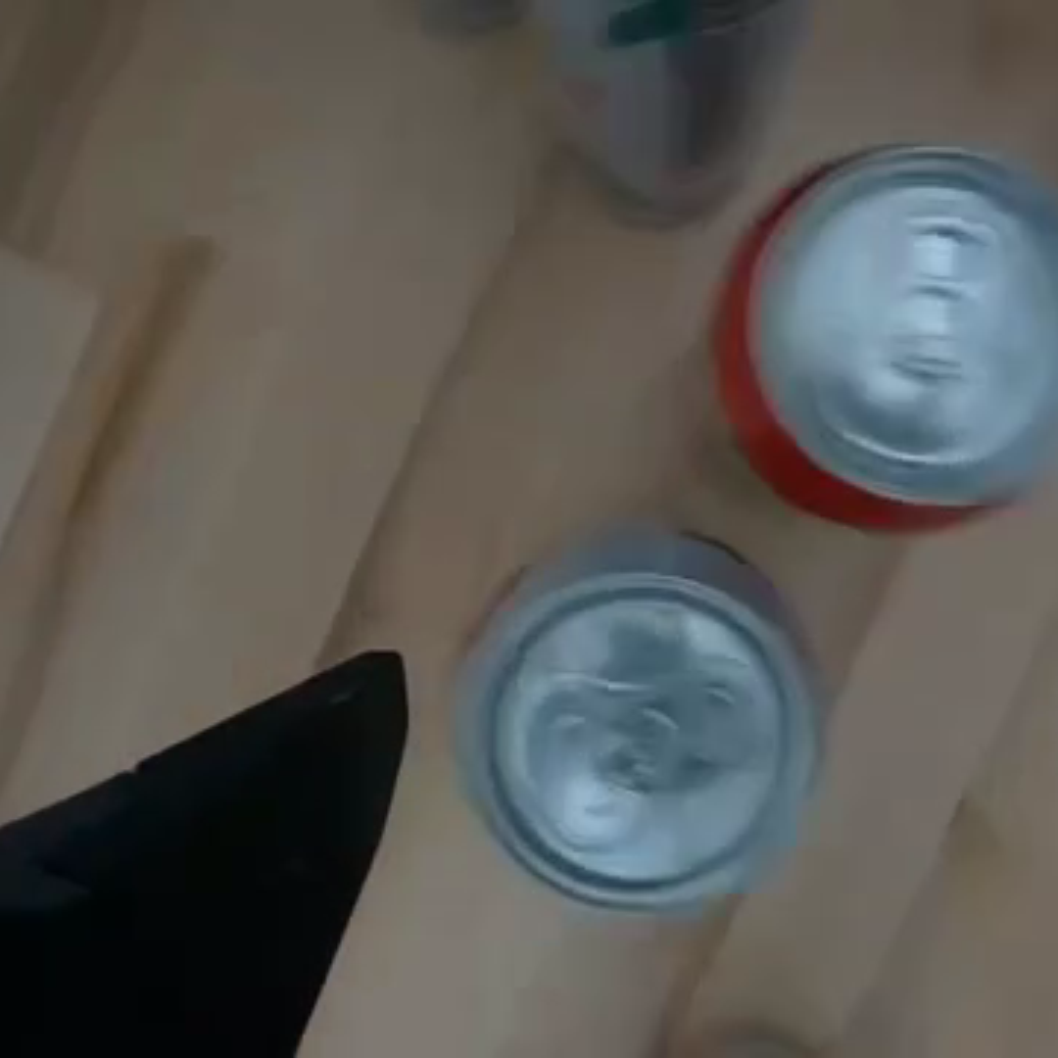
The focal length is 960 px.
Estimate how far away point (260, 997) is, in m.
0.076
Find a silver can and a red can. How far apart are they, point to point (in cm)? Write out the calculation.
Silver can: pixel (633, 733), depth ≈ 14.9 cm
Red can: pixel (921, 324), depth ≈ 14.9 cm
Offset across the image ≈ 7.8 cm
Depth offset = 14.9 − 14.9 = 0.0 cm
Distance = √(offset across the image² + depth offset²) = √(7.8² + 0.0²) = 7.8 cm
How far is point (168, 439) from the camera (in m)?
0.262
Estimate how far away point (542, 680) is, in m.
0.149
